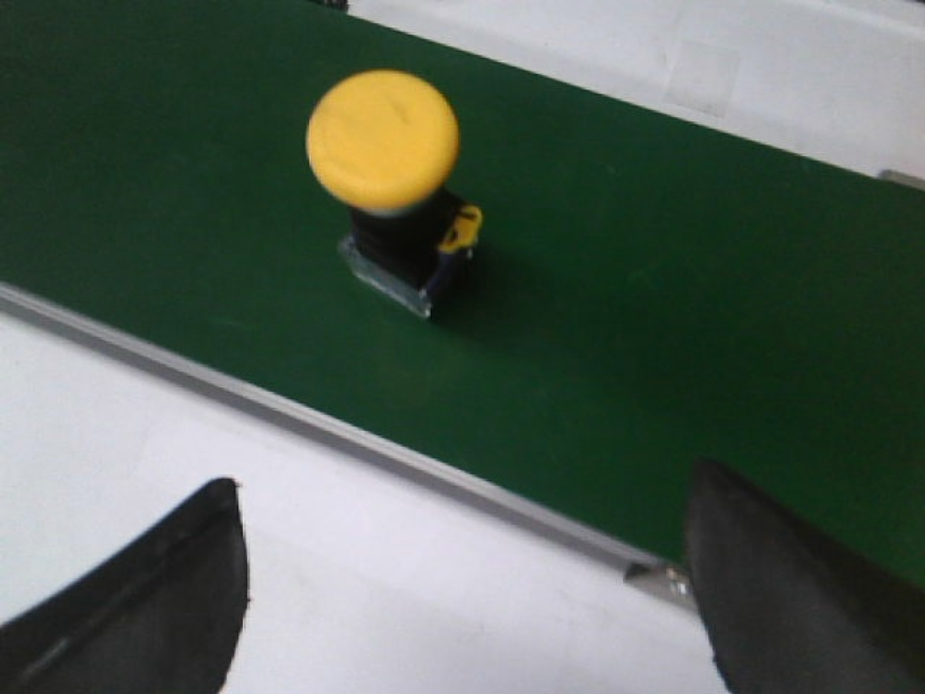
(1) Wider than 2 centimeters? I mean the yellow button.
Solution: Yes.
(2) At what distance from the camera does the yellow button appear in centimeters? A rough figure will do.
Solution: 17 centimeters.
